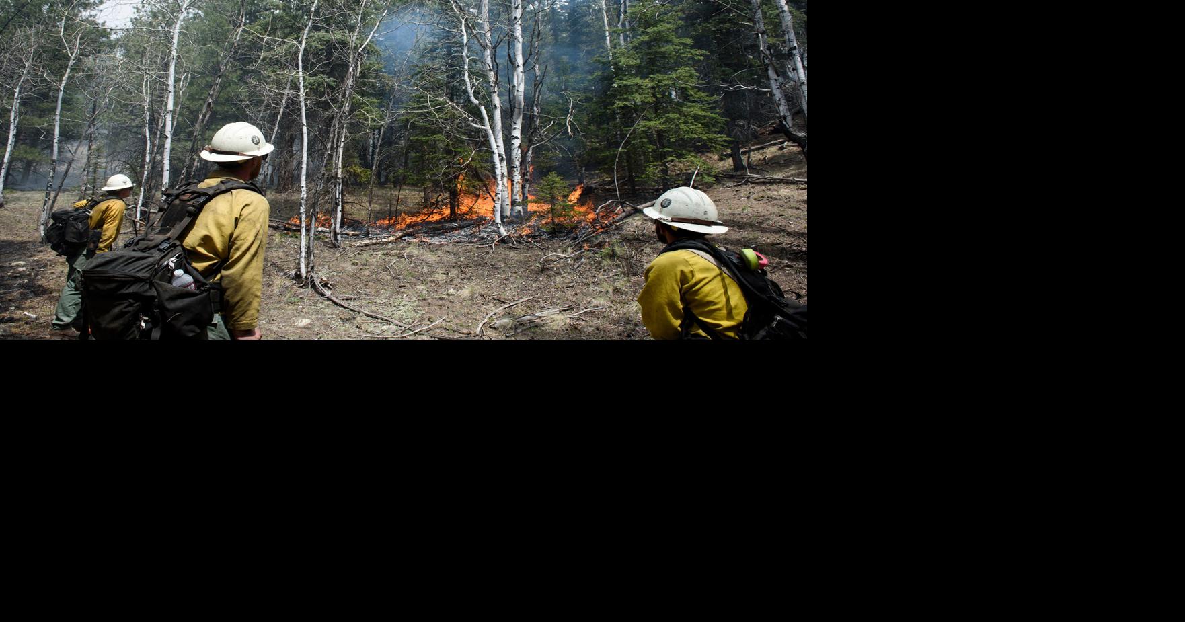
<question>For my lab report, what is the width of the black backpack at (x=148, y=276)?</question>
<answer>0.46 meters</answer>
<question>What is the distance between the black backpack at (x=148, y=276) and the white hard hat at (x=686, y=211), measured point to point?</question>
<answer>1.97 meters</answer>
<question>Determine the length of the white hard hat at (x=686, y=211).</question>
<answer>0.30 meters</answer>
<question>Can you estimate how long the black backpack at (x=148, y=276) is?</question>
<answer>0.70 meters</answer>
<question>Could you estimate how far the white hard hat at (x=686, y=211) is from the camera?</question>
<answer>2.44 meters</answer>
